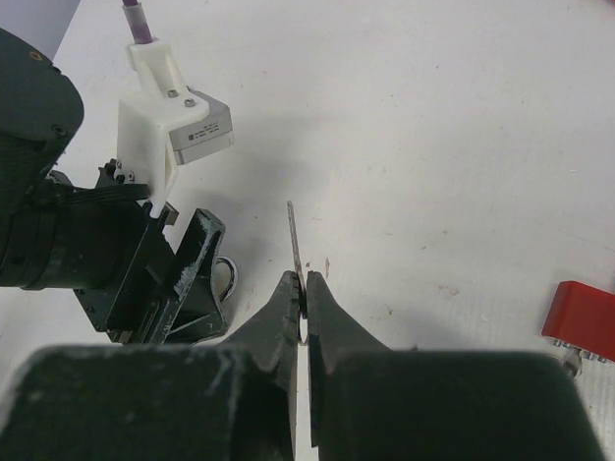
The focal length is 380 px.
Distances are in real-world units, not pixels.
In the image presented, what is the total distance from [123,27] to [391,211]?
1.728 ft

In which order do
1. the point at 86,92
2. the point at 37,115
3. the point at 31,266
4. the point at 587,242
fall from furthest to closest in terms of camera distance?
1. the point at 86,92
2. the point at 587,242
3. the point at 31,266
4. the point at 37,115

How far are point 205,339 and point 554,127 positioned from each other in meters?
0.279

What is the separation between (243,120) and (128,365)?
1.193 ft

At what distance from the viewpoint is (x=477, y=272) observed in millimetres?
231

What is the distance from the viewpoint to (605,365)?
0.190 metres

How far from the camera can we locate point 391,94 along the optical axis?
302mm

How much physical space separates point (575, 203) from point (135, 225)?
25.5 cm

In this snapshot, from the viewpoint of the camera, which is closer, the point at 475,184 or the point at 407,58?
the point at 475,184

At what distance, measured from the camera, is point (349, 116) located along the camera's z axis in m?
0.314

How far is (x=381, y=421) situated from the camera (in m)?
0.030

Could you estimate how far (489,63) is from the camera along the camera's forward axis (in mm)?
271

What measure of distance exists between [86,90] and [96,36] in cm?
10.9

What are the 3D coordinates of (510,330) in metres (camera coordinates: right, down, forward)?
(0.115, 0.057, 0.213)

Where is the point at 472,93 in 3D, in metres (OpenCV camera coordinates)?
(0.116, -0.097, 0.270)

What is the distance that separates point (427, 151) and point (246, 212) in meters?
0.158

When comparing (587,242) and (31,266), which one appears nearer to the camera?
(31,266)

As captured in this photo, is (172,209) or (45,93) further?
(172,209)

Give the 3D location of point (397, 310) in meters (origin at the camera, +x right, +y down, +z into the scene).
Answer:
(0.058, 0.052, 0.247)

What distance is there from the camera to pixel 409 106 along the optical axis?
291mm

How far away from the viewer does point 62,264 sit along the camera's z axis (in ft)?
0.651

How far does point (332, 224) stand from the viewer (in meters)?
0.290

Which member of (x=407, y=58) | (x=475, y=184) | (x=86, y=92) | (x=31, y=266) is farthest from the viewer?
(x=86, y=92)
